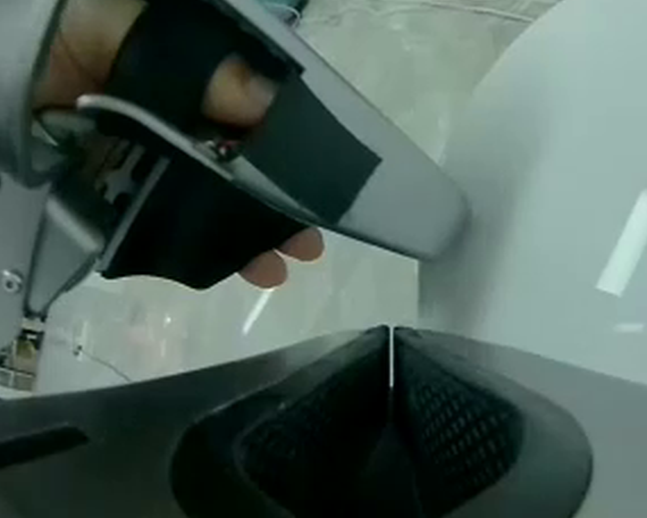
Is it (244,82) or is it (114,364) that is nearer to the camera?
(244,82)

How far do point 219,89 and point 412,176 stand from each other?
0.200 feet

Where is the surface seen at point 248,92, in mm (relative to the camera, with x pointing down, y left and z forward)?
(-41, 21, 82)

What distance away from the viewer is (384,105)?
0.800 m

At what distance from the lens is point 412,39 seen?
30.58 inches

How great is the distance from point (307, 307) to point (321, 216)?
73.1 centimetres

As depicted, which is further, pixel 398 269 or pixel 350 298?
pixel 350 298

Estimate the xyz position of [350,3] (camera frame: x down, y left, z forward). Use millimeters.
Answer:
(-939, -68, 1048)

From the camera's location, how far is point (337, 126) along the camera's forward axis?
0.286 ft

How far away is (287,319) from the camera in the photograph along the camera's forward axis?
861 mm

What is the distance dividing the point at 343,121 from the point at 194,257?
0.280 feet

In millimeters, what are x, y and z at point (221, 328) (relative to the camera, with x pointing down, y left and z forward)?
(208, 301, 1053)

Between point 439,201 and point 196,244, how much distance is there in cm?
9.3

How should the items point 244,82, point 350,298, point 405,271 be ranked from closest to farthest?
point 244,82 → point 405,271 → point 350,298

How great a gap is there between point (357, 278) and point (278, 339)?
0.910 feet

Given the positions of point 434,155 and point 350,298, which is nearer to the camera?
point 434,155

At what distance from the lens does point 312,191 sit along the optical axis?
0.095 meters

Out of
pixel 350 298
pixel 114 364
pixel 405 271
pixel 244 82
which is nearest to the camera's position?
pixel 244 82

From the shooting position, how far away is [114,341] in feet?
5.595

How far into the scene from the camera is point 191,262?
5.54 inches

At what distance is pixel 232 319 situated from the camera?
1.017 meters

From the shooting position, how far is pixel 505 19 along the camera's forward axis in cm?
57.1

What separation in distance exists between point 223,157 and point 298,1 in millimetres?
1657
